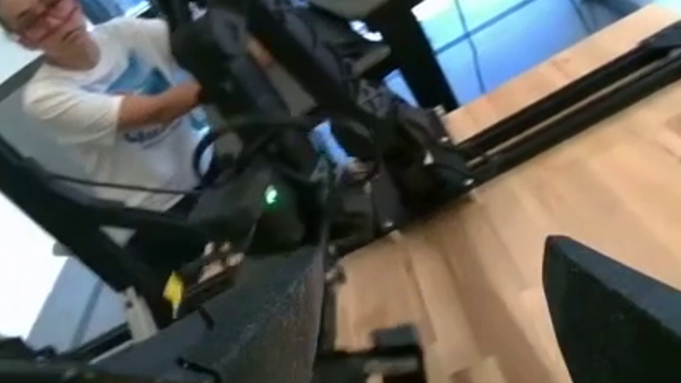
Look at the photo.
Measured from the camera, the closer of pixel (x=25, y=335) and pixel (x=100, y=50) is pixel (x=100, y=50).
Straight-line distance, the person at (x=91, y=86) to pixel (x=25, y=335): 2.13m.
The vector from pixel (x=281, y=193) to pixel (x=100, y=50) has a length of 1.13m.
